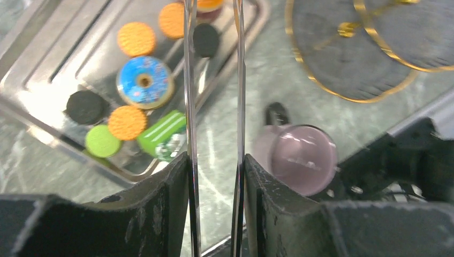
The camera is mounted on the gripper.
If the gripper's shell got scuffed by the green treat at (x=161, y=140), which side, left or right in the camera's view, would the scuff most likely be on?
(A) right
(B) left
B

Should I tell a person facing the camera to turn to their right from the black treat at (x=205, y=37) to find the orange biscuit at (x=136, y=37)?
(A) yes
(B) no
A

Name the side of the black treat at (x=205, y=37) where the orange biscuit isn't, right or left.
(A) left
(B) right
B

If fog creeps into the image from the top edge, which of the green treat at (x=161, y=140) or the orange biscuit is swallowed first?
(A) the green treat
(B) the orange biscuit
B

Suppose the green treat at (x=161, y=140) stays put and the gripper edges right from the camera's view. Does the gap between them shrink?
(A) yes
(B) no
B

